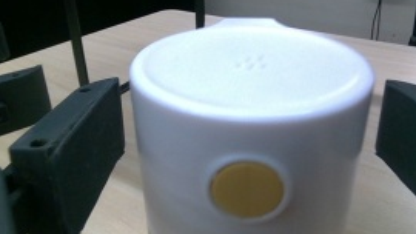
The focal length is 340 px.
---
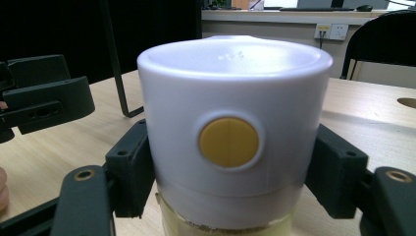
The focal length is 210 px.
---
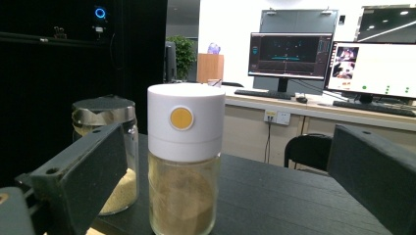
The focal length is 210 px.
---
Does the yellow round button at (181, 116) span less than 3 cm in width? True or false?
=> true
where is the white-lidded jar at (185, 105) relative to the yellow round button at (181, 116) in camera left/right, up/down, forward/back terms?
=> 0.3 cm right / 0.8 cm up / 0.2 cm back
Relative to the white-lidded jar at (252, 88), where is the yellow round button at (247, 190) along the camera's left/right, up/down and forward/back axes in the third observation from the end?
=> 0.1 cm left / 2.1 cm down / 0.3 cm back
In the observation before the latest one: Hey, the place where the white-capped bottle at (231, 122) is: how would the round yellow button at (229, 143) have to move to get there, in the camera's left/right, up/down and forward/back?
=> 0.0 cm right / 0.5 cm up / 0.2 cm back
